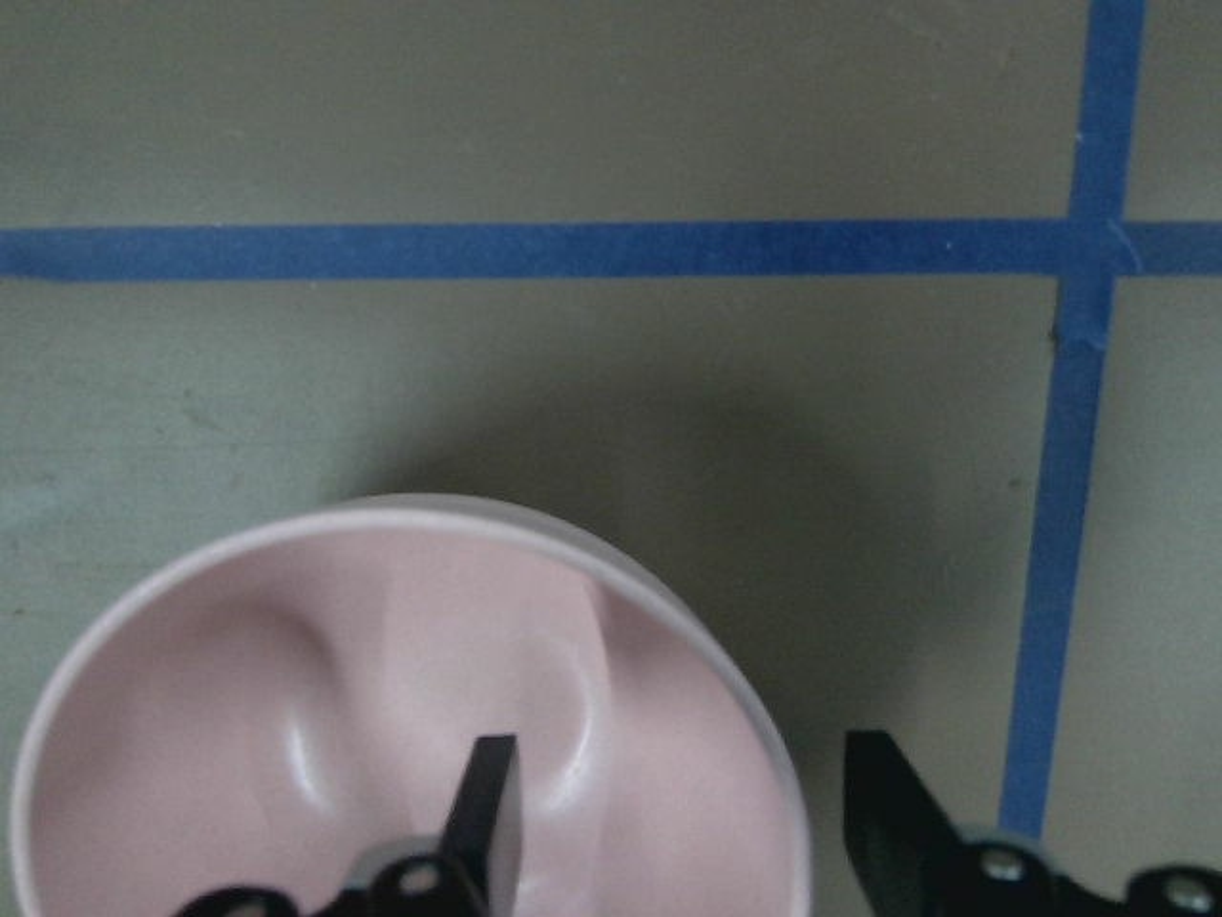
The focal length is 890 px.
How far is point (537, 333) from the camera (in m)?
0.168
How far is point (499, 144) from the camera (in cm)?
16.0
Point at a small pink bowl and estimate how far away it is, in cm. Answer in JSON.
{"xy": [270, 715], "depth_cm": 17.6}
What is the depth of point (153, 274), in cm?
16.7
